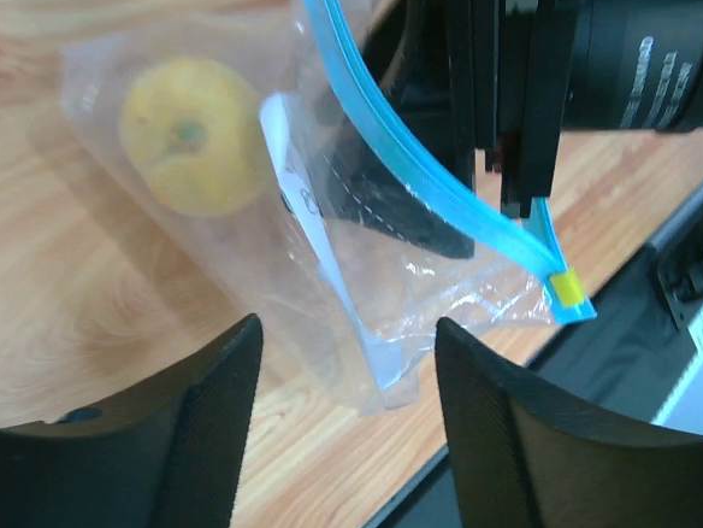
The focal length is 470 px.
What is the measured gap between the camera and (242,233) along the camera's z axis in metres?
0.228

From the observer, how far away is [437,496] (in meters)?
0.275

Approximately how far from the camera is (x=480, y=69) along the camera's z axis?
0.349 feet

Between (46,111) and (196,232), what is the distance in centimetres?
7.7

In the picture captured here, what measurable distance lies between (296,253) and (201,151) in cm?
6.7

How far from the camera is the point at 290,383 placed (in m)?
0.237

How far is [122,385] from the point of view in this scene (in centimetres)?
19.9

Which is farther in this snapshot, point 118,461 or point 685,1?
point 685,1

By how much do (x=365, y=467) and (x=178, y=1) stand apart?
0.832ft

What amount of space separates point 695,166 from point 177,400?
543mm

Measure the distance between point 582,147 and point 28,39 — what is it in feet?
1.188

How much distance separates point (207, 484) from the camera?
0.094 metres

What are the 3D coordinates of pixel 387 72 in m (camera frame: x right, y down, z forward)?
(0.013, -0.070, 0.172)

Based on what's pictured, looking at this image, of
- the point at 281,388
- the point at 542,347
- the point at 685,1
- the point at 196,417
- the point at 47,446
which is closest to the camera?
the point at 47,446

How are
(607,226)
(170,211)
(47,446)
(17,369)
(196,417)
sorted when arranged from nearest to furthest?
(47,446)
(196,417)
(17,369)
(170,211)
(607,226)

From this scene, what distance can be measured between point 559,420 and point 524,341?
26.6 centimetres

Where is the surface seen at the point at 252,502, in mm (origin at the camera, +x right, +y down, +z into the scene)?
(-48, 114, 223)

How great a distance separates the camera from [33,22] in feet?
0.626

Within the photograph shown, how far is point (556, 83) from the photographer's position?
4.50 inches

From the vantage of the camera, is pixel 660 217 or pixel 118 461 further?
pixel 660 217

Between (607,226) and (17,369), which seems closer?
(17,369)

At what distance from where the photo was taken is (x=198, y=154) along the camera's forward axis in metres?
0.216

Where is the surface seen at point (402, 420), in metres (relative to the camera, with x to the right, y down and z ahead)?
(0.029, 0.090, 0.269)
